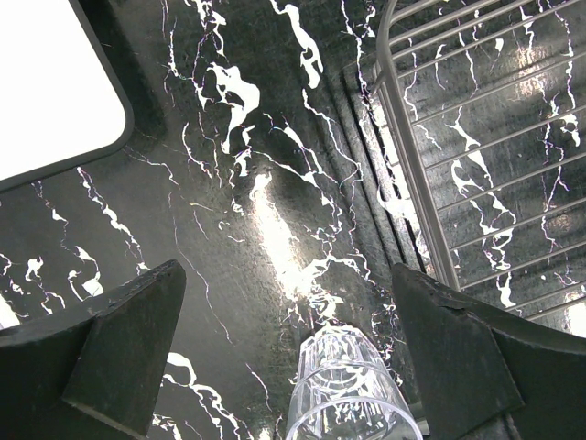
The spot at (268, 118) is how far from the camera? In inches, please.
9.6 inches
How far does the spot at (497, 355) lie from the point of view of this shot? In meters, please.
0.075 meters
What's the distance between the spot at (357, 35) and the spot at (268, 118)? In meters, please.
0.078 meters
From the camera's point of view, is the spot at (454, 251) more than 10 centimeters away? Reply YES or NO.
YES
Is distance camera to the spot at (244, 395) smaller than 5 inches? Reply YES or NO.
NO
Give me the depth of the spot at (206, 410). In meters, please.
0.313 meters
